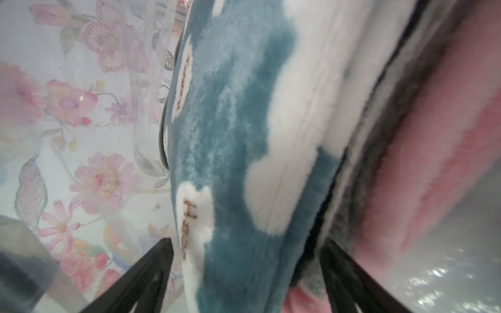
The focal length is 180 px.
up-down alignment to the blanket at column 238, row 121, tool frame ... up 2.6 inches
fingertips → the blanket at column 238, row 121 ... 2.6 inches
